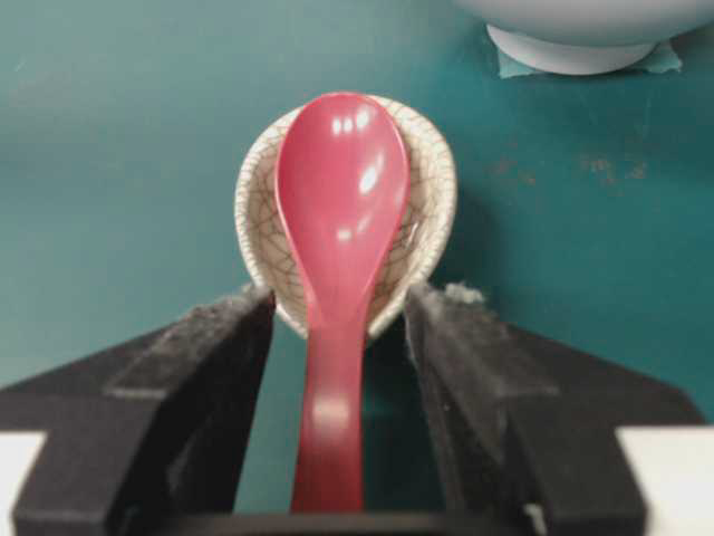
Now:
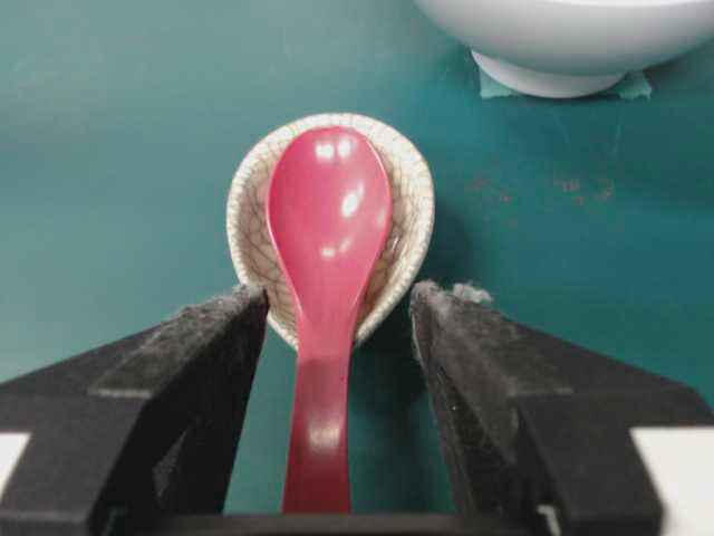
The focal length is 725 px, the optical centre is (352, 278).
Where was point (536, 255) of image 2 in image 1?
[565, 239]
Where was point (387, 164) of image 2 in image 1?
[406, 143]
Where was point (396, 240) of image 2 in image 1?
[416, 226]
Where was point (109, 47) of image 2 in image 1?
[112, 38]
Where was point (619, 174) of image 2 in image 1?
[651, 153]
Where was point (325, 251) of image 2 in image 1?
[340, 234]
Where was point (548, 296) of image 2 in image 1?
[579, 282]
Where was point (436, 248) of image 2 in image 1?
[458, 235]
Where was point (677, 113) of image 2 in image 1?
[710, 88]
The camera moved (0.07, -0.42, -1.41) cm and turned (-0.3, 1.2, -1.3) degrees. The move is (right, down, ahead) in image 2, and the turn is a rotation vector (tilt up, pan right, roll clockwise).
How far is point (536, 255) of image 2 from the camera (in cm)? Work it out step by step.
In image 1: (565, 239)
Lens distortion: small
Without the rotation = (565, 239) rotated by (0.3, -1.2, 1.3) degrees = (550, 240)
Disparity in y = 240 - 255 = -15 px
Pixels from centre = 240 - 278 = -38 px
Depth = (focal length * move down - pixels from centre * move ahead) / disparity = (725 * (-0.42) - (-38) * (-1.41)) / (-15) = (-304.5 - 53.58) / (-15) = -358.08 / (-15) = 23.9 cm
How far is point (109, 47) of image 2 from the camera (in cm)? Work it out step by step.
In image 1: (112, 38)
Lens distortion: small
Without the rotation = (112, 38) rotated by (0.3, -1.2, 1.3) degrees = (100, 26)
Disparity in y = 26 - 47 = -21 px
Pixels from centre = 26 - 278 = -252 px
Depth = (focal length * move down - pixels from centre * move ahead) / disparity = (725 * (-0.42) - (-252) * (-1.41)) / (-21) = (-304.5 - 355.32) / (-21) = -659.82 / (-21) = 31.4 cm
